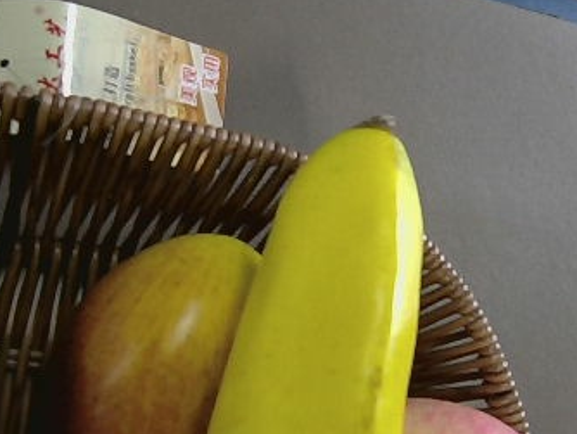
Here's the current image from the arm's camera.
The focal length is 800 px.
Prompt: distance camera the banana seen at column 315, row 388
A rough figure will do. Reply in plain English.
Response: Somewhere near 16 centimetres.

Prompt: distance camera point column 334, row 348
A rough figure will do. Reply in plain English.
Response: Somewhere near 16 centimetres.

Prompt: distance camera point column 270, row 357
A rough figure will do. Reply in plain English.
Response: Somewhere near 16 centimetres.

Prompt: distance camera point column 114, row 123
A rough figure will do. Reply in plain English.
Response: Somewhere near 20 centimetres.

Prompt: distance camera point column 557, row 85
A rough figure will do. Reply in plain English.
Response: Somewhere near 31 centimetres.

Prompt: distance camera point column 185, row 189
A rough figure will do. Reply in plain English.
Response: Somewhere near 22 centimetres.

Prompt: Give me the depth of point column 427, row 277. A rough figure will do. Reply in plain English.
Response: Close to 23 centimetres.

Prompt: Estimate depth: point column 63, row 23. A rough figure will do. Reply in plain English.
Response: It's roughly 23 centimetres from the lens.

